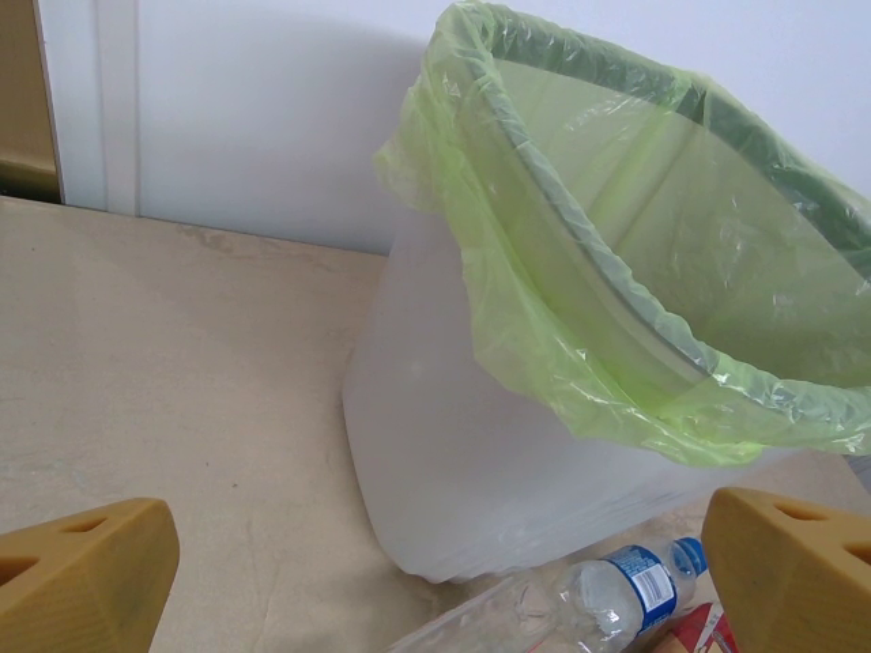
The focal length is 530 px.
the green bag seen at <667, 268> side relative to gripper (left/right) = Right.
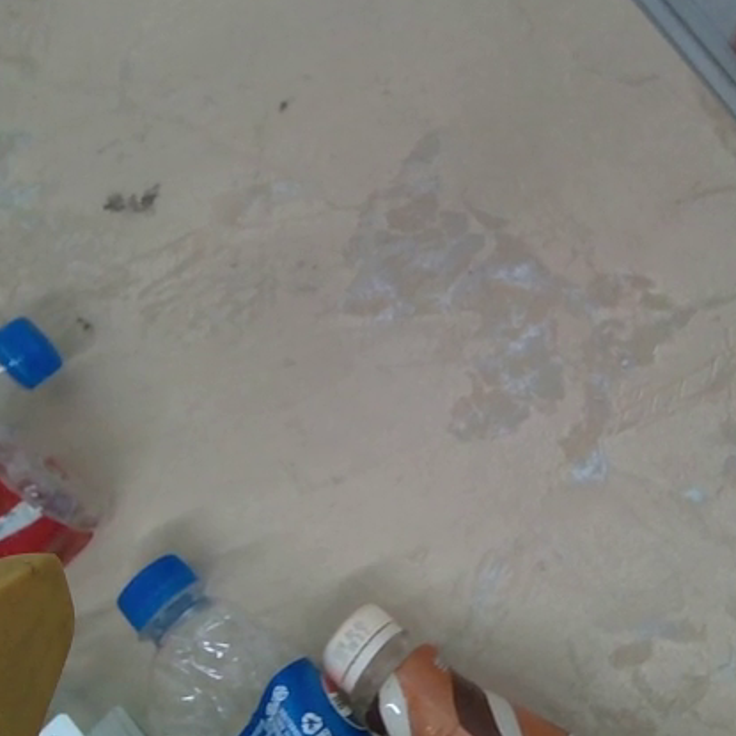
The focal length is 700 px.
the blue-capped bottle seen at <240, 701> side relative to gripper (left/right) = Left.
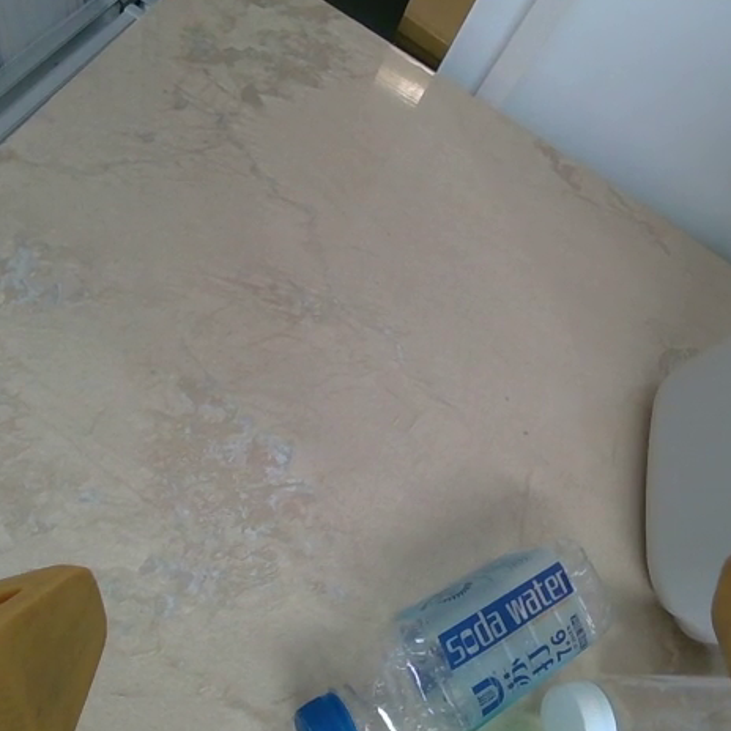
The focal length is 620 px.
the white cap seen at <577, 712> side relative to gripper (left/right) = Right.
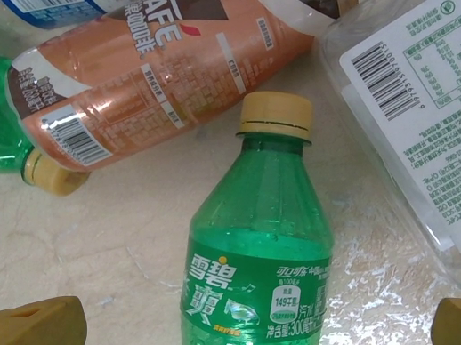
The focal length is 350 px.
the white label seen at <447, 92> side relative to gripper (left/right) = Right.
